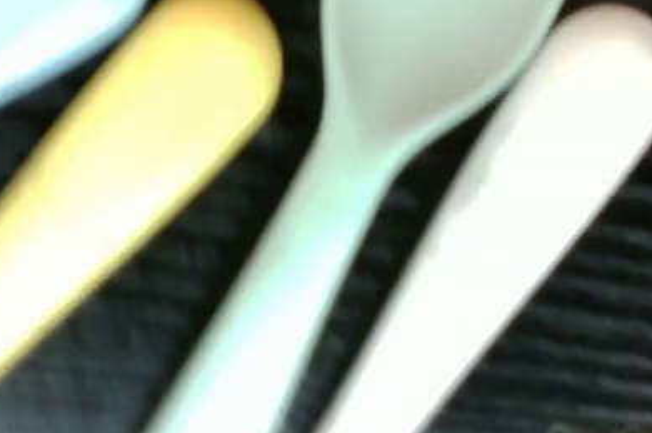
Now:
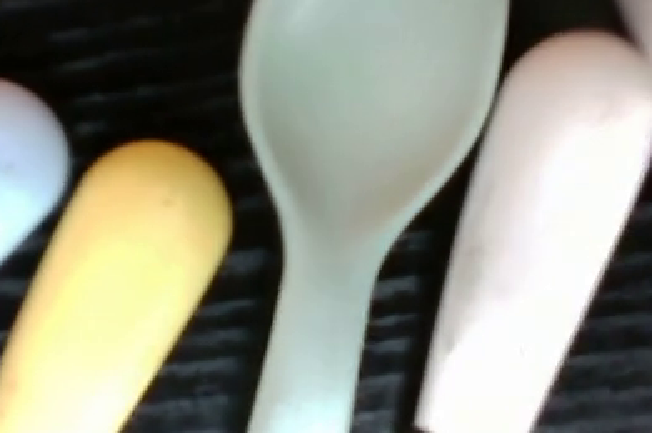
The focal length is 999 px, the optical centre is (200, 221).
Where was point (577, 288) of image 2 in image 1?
[555, 239]
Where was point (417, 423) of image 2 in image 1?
[379, 323]
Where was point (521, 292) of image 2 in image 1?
[506, 228]
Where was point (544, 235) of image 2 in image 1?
[542, 183]
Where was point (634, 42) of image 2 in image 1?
out of view
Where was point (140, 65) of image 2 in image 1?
out of view
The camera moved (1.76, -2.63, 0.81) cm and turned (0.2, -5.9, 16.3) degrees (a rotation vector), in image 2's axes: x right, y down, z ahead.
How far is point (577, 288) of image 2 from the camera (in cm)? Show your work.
In image 1: (555, 239)
Lens distortion: small
Corrected for the turn = (555, 239) rotated by (-0.2, 5.9, -16.3) degrees = (665, 124)
Disparity in y = 124 - 288 = -164 px
Pixels from centre = 124 - 221 = -97 px
Depth = (focal length × move down - pixels from centre × move ahead) / disparity = (999 × (-2.63) - (-97) × 0.81) / (-164) = (-2627.37 - (-78.57)) / (-164) = -2548.8 / (-164) = 15.5 cm
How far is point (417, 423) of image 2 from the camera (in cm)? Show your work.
In image 1: (379, 323)
Lens distortion: small
Corrected for the turn = (379, 323) rotated by (-0.2, 5.9, -16.3) degrees = (509, 259)
Disparity in y = 259 - 423 = -164 px
Pixels from centre = 259 - 221 = 38 px
Depth = (focal length × move down - pixels from centre × move ahead) / disparity = (999 × (-2.63) - 38 × 0.81) / (-164) = (-2627.37 - 30.78) / (-164) = -2658.15 / (-164) = 16.2 cm
